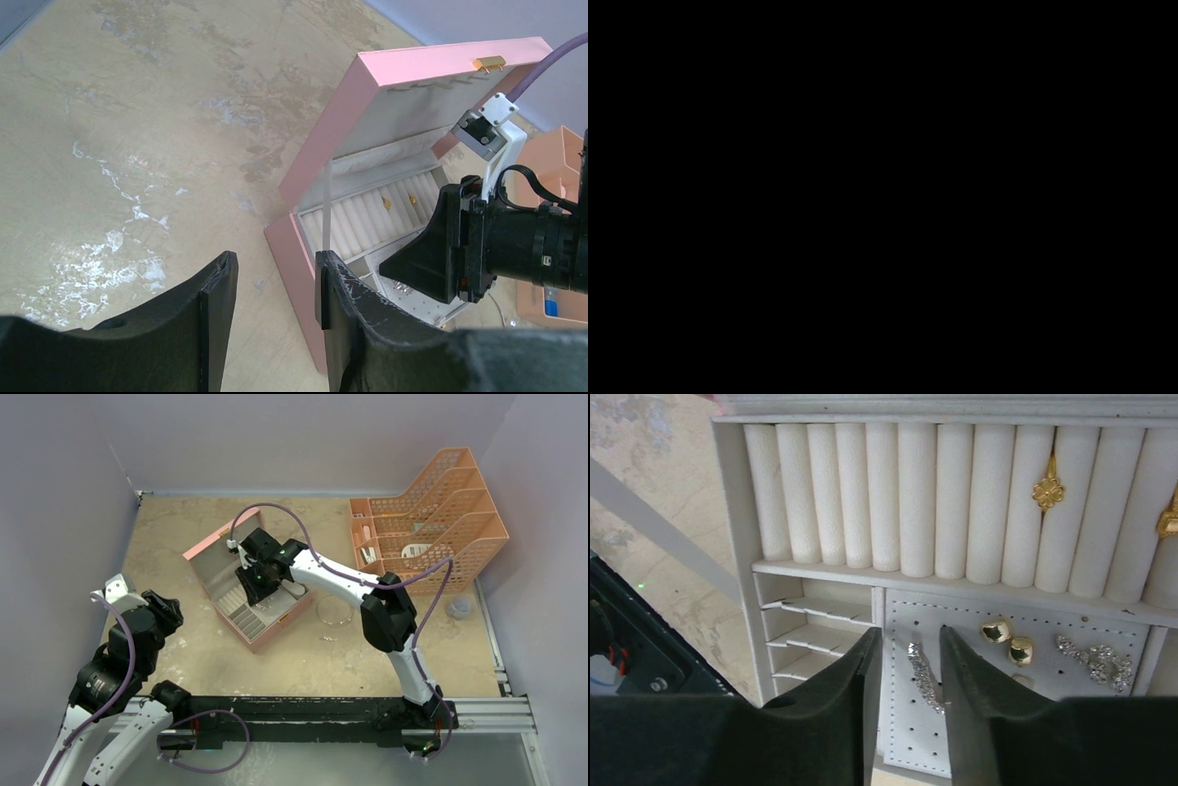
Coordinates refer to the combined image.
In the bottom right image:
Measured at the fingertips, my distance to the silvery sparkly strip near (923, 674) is 0.9in.
